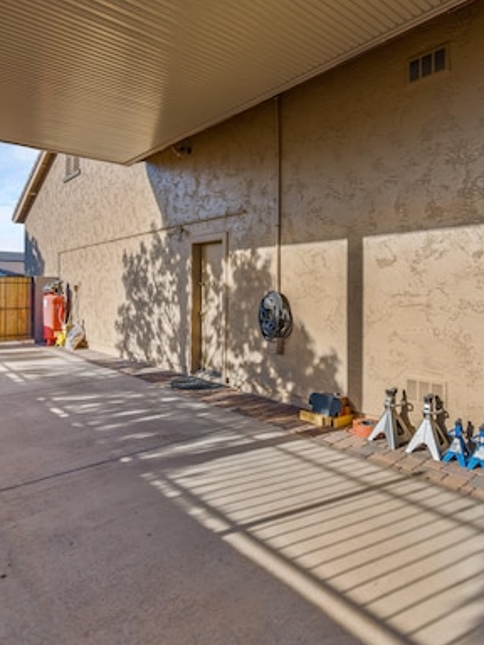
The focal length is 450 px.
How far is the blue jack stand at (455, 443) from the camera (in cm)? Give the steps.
Endpoints: (460, 418), (447, 462)
Physical size ≈ 35.4 cm
Apparent size = sqrt((460 - 447)^2 + (462 - 418)^2) = 46 px
Depth = focal length * physical size / apparent size = 450 * 35.4 / 46 = 346.3 cm
